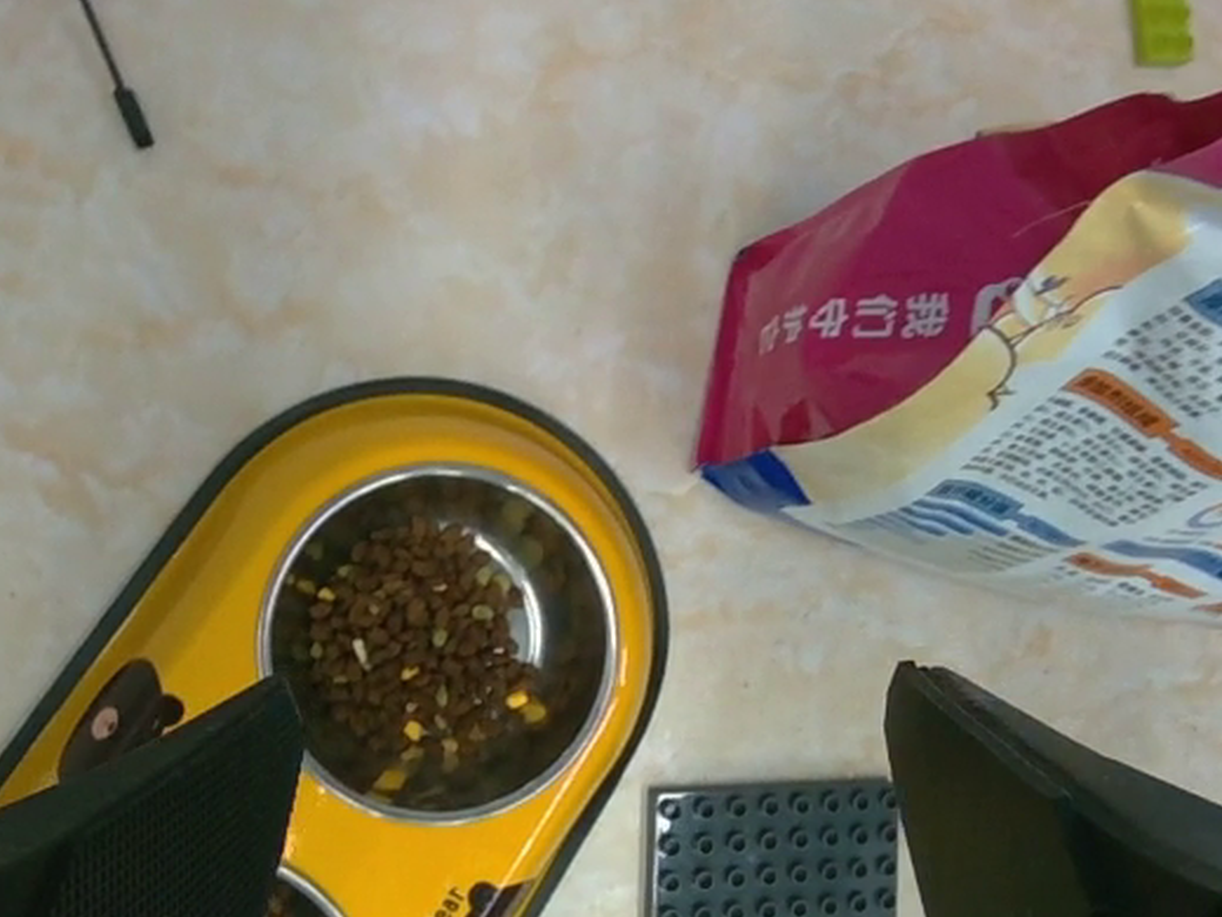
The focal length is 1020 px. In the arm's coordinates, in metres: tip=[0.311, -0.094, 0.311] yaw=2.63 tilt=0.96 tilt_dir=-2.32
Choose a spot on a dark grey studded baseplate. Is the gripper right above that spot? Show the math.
Dark grey studded baseplate: at (771, 889)
Spot straight below the gripper: (385, 637)
Error right in the picture ≈ 0.180 m
Error up in the picture ≈ -0.118 m
Picture right, in the arm's axes = (cos(yaw), sin(yaw)) = (cos(2.63), sin(2.63)) = (-0.872, 0.490)
Picture up, in the arm's axes = (-sin(yaw), cos(yaw)) = (-0.490, -0.872)
Move = error right × picture right + error up × picture up = 0.180 × (-0.872, 0.490) + (-0.118) × (-0.490, -0.872) = (-0.099, 0.191) m
Target = tip + move = (0.311, -0.094) + (-0.099, 0.191) = (0.212, 0.097) m
Distance to move = √((-0.099)² + 0.191²) = 0.215 m
Lined up (within 0.02 m)? 0.215 ≥ 0.02, so no
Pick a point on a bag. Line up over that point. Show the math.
Bag: at (1150, 365)
Spot straight below the gripper: (385, 637)
Error right in the picture ≈ 0.198 m
Error up in the picture ≈ 0.084 m
Picture right, in the arm's axes = (cos(yaw), sin(yaw)) = (cos(2.63), sin(2.63)) = (-0.872, 0.490)
Picture up, in the arm's axes = (-sin(yaw), cos(yaw)) = (-0.490, -0.872)
Move = error right × picture right + error up × picture up = 0.198 × (-0.872, 0.490) + 0.084 × (-0.490, -0.872) = (-0.214, 0.024) m
Target = tip + move = (0.311, -0.094) + (-0.214, 0.024) = (0.097, -0.070) m
Distance to move = √((-0.214)² + 0.024²) = 0.215 m
Lined up to begin with (within 0.02 m)? 0.215 ≥ 0.02, so no
